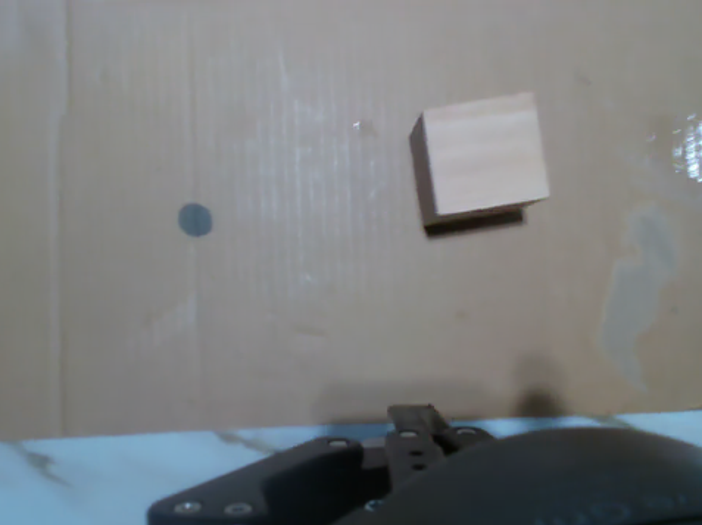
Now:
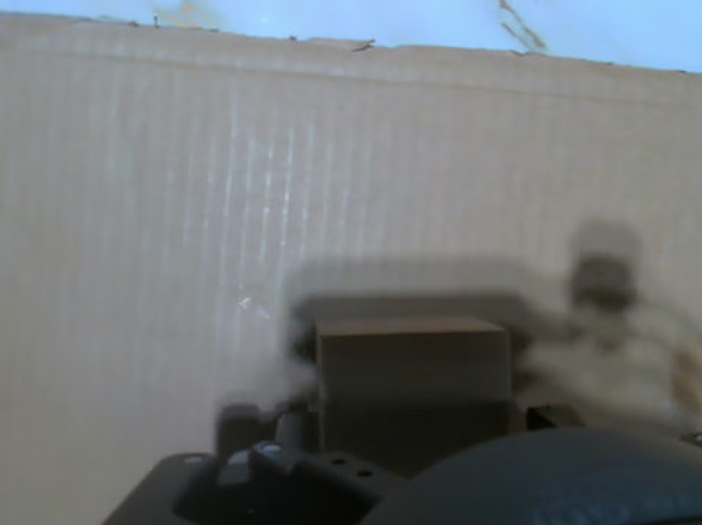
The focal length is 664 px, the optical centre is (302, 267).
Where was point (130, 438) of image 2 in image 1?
[299, 230]
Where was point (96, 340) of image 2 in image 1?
[271, 170]
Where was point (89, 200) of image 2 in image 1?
[256, 83]
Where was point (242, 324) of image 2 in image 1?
[362, 148]
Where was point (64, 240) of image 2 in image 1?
[244, 110]
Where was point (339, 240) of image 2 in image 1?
[417, 87]
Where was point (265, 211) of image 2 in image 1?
[368, 75]
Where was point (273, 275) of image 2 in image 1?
[377, 115]
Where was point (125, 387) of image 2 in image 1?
[293, 198]
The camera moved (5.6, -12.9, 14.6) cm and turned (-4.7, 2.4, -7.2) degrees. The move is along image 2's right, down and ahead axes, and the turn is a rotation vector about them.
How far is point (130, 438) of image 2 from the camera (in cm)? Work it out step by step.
Same point in image 1: (299, 230)
Lens distortion: small
Corrected for the turn = (299, 230) rotated by (4.7, -2.4, 7.2) degrees = (279, 173)
Shift in y = 173 - 438 = -265 px
Pixels from centre = 173 - 267 = -94 px
Depth = (focal length * move down - pixels from centre * move ahead) / shift = (664 * (-12.9) - (-94) * 14.6) / (-265) = (-8565.6 - (-1372.4)) / (-265) = -7193.2 / (-265) = 27.1 cm
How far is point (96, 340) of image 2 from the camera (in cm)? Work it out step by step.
Same point in image 1: (271, 170)
Lens distortion: small
Corrected for the turn = (271, 170) rotated by (4.7, -2.4, 7.2) degrees = (259, 108)
Shift in y = 108 - 340 = -232 px
Pixels from centre = 108 - 267 = -159 px
Depth = (focal length * move down - pixels from centre * move ahead) / shift = (664 * (-12.9) - (-159) * 14.6) / (-232) = (-8565.6 - (-2321.4)) / (-232) = -6244.2 / (-232) = 26.9 cm
